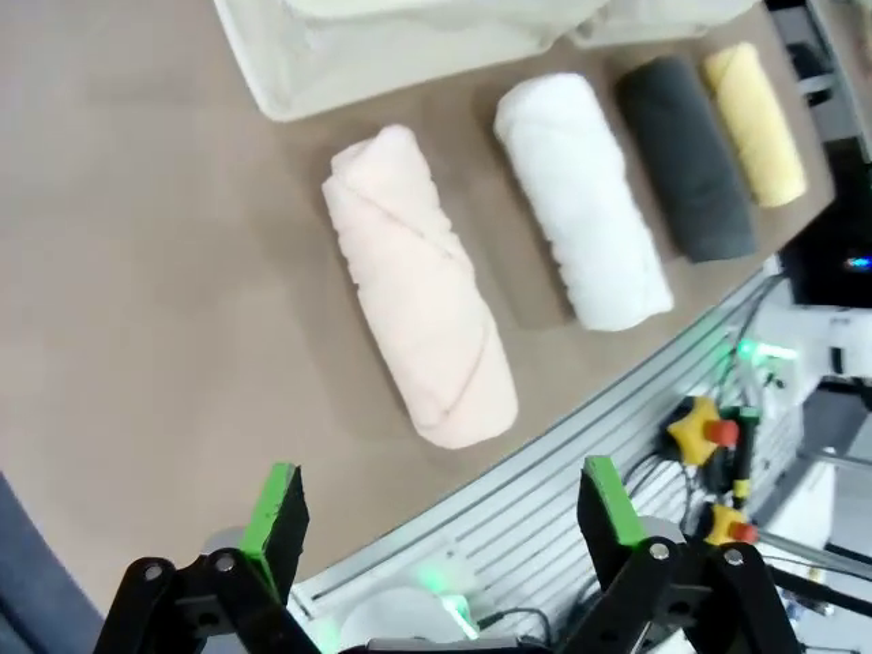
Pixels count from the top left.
Length of the peach towel? A rough figure will do. 21 centimeters
Tell me if the peach towel would slide into a 10 centimeters opening without touching the sides. True or false? true
Is it the peach towel or the red stop button that's closer to the camera? the peach towel
